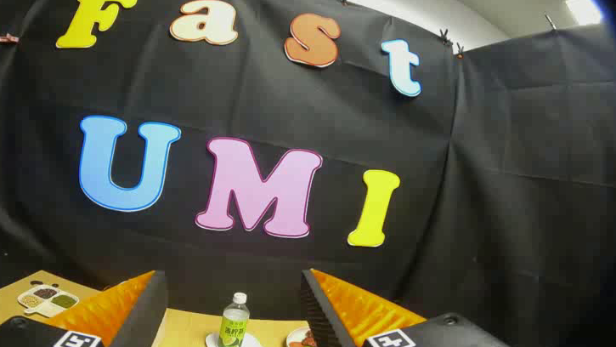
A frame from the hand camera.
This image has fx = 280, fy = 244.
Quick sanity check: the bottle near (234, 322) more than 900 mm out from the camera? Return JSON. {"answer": false}
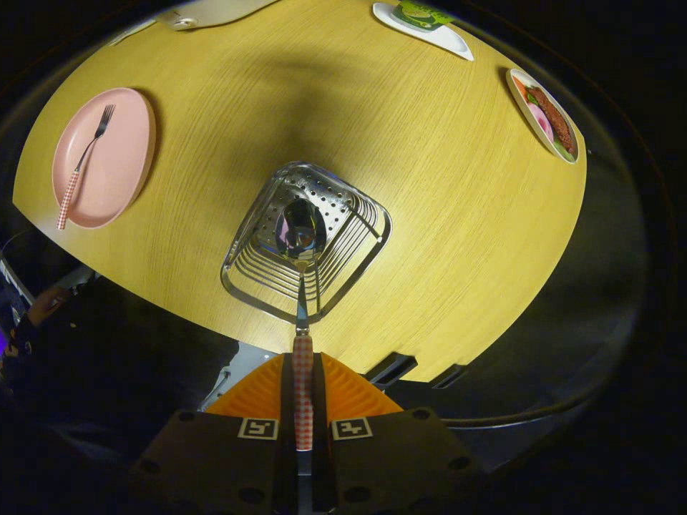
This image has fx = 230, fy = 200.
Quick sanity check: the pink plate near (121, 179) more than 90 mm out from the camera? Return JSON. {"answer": true}
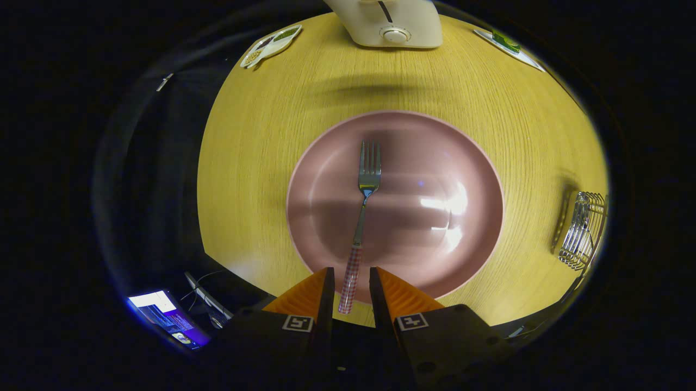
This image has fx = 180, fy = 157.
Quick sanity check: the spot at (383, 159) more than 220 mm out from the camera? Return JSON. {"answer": false}
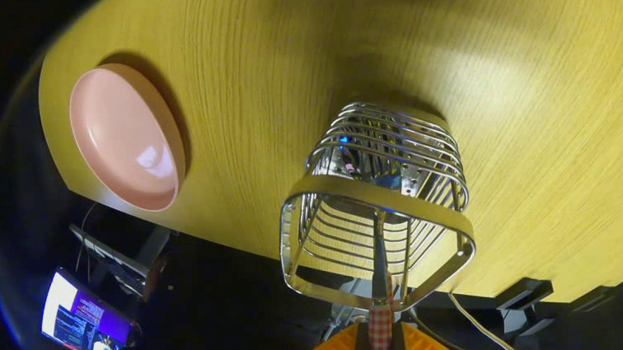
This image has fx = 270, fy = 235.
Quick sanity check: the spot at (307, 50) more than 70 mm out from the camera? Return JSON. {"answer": true}
